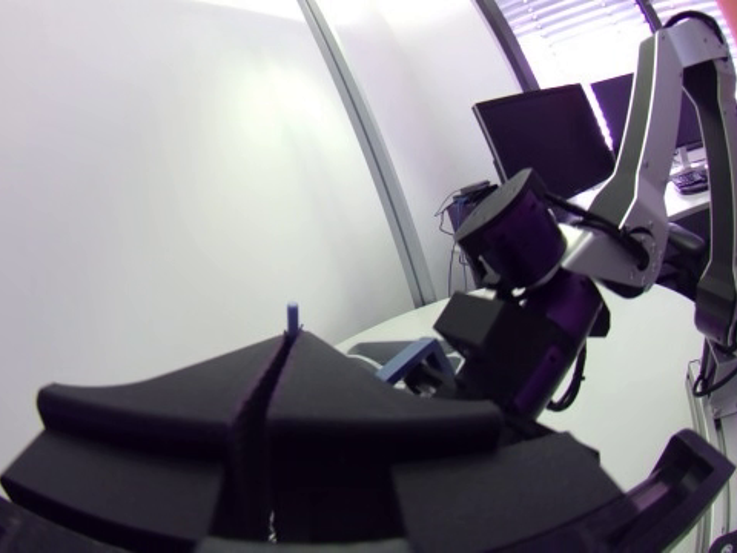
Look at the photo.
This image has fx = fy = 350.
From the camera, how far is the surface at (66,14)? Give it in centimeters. 43.5cm
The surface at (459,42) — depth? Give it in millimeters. 1835mm
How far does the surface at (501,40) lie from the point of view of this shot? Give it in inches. 70.2in
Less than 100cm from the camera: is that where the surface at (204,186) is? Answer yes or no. Yes
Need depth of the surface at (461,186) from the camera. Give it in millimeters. 2133mm
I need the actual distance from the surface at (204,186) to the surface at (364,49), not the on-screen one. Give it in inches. 52.5in
